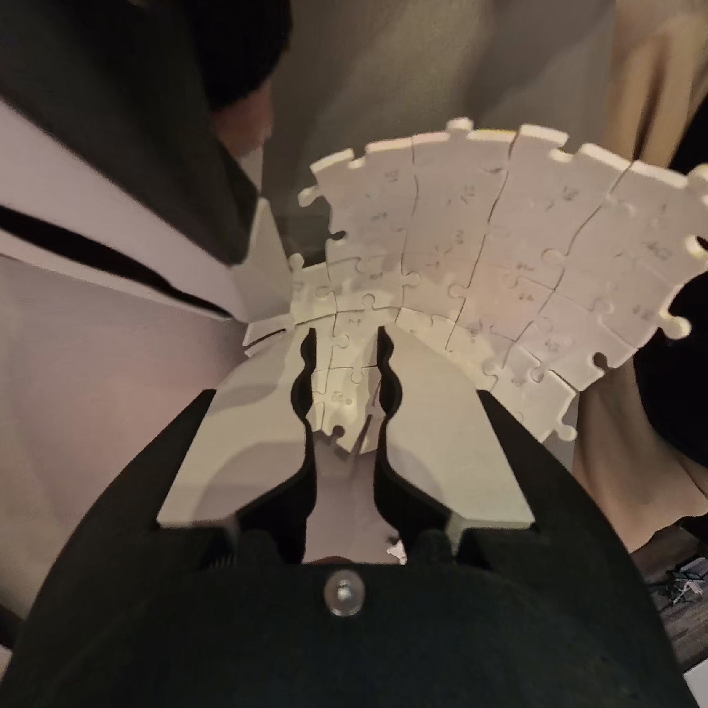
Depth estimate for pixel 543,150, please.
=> Maybe 8.3cm.
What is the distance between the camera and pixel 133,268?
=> It's 7.5cm away.
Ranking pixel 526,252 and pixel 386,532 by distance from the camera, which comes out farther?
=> My answer is pixel 386,532.
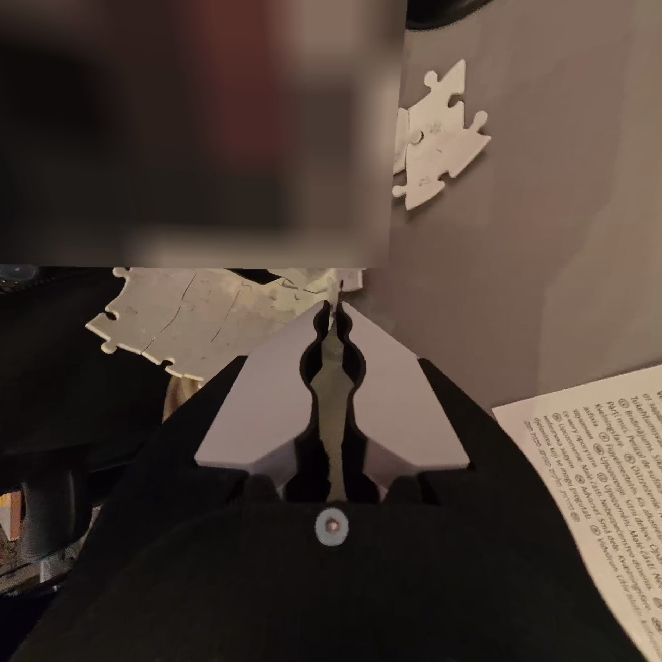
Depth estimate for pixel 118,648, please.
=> Maybe 3.7cm.
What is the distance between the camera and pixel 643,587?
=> It's 8.9cm away.
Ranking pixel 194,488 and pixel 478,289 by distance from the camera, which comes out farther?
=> My answer is pixel 478,289.
